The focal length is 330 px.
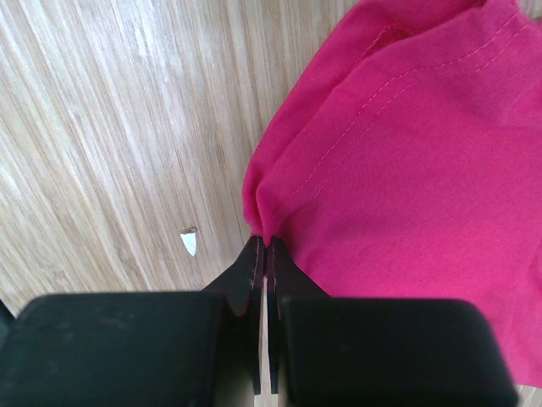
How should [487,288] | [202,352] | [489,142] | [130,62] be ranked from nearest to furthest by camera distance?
1. [202,352]
2. [130,62]
3. [489,142]
4. [487,288]

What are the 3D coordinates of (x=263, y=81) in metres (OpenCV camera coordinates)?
(-0.003, -0.044, 0.120)

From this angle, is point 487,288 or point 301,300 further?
point 487,288

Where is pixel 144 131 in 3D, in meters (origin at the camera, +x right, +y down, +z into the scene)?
(-0.048, -0.027, 0.124)

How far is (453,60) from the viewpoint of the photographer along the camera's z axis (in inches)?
4.64

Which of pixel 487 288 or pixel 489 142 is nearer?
pixel 489 142

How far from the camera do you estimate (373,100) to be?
12.3cm

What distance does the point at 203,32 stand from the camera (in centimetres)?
11.0

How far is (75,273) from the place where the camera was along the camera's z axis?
15.2 centimetres

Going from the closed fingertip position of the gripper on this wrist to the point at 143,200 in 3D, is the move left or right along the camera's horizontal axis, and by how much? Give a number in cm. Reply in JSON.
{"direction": "left", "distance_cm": 5.1}

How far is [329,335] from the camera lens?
3.2 centimetres

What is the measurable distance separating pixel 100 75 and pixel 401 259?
0.149 metres

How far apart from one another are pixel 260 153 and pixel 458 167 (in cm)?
8.4

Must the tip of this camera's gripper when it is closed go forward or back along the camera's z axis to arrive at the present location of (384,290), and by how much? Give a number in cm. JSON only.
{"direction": "forward", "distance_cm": 2.1}

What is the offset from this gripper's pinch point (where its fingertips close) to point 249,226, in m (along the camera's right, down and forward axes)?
(-0.007, -0.007, 0.000)

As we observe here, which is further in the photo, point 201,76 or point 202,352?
point 201,76

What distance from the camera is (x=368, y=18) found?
111 mm

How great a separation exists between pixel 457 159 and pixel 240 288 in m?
0.108

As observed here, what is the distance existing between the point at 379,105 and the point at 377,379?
0.369 feet

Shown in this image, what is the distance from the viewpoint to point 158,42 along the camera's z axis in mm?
110

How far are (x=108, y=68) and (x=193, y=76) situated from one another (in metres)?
0.028

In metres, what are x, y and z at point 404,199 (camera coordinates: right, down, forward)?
(0.057, -0.001, 0.144)

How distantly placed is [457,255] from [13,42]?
200 millimetres

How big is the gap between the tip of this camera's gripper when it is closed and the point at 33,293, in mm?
114

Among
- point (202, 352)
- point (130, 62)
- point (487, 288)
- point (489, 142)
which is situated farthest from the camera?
point (487, 288)

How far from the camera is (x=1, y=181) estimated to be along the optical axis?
0.418ft

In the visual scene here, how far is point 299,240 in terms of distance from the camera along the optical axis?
0.148m
